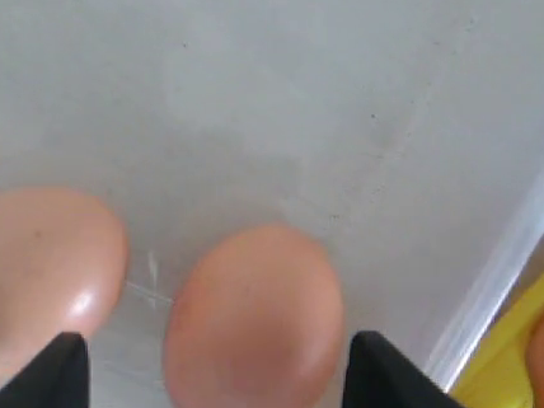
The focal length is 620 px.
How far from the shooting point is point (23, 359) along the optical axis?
0.126 m

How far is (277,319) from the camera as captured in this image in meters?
0.139

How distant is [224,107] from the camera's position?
161 mm

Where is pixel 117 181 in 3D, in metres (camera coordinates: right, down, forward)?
(-0.040, -0.006, 0.159)

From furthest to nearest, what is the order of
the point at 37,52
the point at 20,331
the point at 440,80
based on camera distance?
the point at 440,80
the point at 37,52
the point at 20,331

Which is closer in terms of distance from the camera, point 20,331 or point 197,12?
point 20,331

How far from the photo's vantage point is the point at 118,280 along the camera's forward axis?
14.3 centimetres

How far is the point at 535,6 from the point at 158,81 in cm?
10.1

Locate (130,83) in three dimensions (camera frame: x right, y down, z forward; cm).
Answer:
(-3.5, -3.0, 15.5)

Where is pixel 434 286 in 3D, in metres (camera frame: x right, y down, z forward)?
(0.045, 0.023, 0.181)

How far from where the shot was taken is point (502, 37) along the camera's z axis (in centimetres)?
17.2

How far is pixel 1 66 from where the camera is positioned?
149 mm

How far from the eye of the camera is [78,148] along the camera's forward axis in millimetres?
155

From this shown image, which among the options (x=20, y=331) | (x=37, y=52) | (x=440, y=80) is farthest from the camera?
(x=440, y=80)

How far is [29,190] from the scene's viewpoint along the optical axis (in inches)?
5.81

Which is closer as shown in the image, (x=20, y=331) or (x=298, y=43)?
(x=20, y=331)

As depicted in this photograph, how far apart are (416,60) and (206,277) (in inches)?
3.12

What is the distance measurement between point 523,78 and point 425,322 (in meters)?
0.072

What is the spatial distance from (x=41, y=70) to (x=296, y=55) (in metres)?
0.064

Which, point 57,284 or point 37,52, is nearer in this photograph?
point 57,284

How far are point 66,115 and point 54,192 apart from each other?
21 millimetres

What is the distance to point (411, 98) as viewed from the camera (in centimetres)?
17.0
